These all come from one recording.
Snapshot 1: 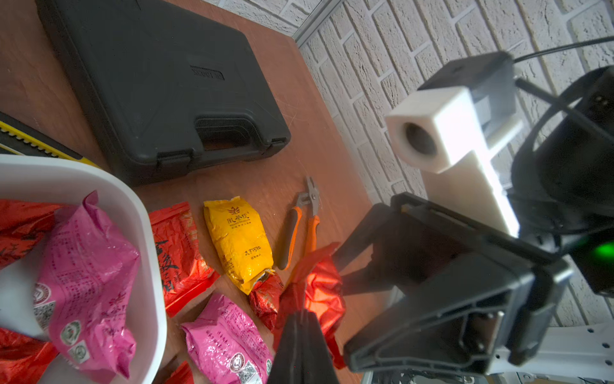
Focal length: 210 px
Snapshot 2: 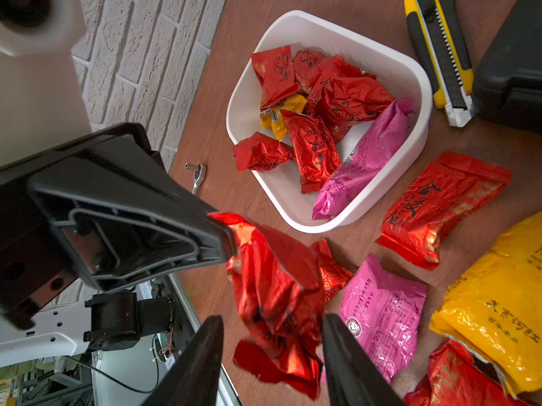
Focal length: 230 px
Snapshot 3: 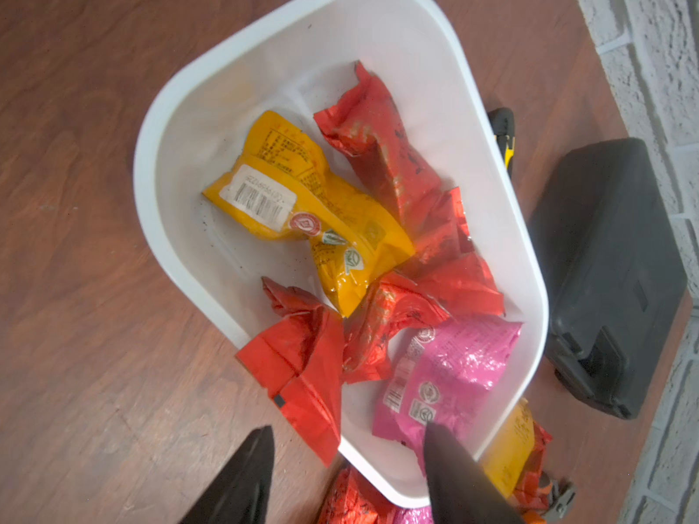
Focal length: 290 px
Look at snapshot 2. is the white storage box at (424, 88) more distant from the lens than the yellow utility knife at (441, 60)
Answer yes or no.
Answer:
No.
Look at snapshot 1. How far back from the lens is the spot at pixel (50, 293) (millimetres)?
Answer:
146
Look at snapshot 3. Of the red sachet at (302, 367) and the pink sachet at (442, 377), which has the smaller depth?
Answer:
red sachet
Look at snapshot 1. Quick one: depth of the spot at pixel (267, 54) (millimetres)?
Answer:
504
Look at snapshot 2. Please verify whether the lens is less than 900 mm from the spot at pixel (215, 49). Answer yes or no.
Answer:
Yes.
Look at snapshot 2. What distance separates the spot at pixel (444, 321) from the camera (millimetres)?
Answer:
160
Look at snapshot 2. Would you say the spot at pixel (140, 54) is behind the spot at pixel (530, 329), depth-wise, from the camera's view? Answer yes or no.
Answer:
Yes.
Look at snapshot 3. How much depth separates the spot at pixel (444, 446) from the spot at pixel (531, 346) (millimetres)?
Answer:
134
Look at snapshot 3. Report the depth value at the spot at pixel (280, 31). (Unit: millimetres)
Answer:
112
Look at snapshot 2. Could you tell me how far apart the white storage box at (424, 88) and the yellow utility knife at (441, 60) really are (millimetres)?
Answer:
71
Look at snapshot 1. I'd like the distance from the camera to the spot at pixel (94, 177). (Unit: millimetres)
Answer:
155
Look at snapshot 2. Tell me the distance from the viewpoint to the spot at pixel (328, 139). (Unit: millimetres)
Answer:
258
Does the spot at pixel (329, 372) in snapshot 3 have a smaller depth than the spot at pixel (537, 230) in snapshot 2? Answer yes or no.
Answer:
Yes.
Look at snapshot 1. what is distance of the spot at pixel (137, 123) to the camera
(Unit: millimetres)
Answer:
188
